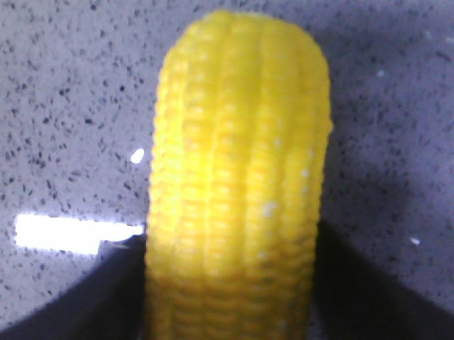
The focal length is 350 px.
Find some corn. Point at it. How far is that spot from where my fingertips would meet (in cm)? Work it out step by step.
Where the fingertips would meet: pixel (233, 257), depth ≈ 11.7 cm
Corn: pixel (243, 123), depth ≈ 8.0 cm
Ahead = object depth − fingertip depth = 8.0 − 11.7 = -3.7 cm
Right of the fingertips ≈ 0.1 cm
Down from the fingertips ≈ -4.1 cm
Straight-line distance = √(ahead² + right² + down²) = √((-3.7)² + 0.1² + (-4.1)²) = 5.5 cm
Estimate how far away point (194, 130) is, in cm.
8.4
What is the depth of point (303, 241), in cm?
8.7
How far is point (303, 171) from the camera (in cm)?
8.5
